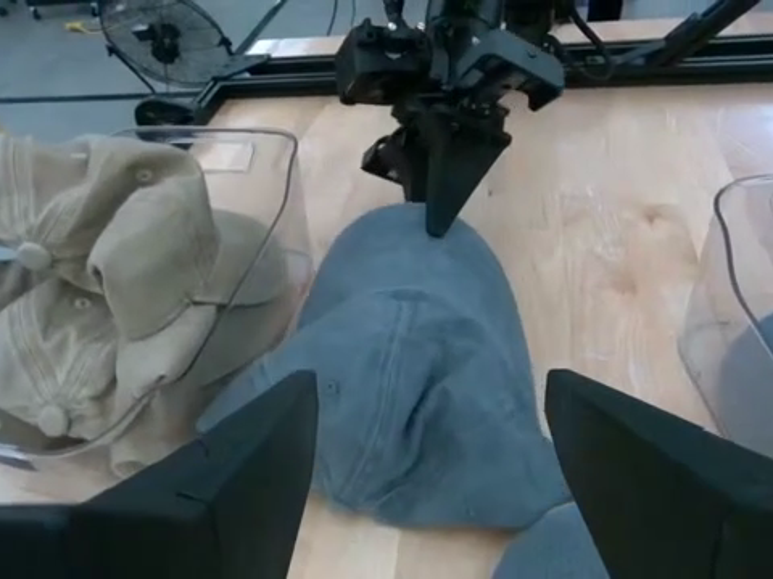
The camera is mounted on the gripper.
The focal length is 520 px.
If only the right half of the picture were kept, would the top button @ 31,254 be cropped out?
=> yes
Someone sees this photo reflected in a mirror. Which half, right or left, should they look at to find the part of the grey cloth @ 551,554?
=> left
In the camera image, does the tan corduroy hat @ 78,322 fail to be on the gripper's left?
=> no
